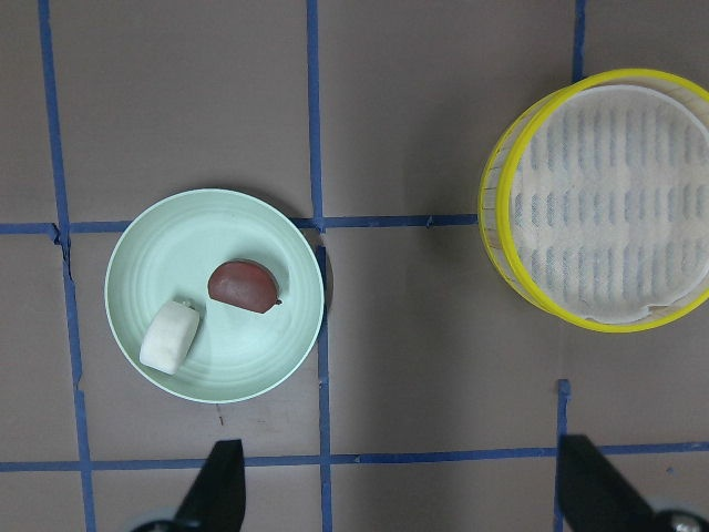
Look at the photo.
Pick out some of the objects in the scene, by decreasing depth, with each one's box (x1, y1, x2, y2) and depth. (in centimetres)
- light green plate: [104, 190, 323, 402]; 48.6 cm
- white paper towel: [510, 85, 709, 324]; 46.7 cm
- white block: [140, 301, 199, 375]; 45.8 cm
- dark red toy food: [208, 260, 281, 314]; 45.5 cm
- yellow rimmed basket: [477, 69, 709, 332]; 43.8 cm

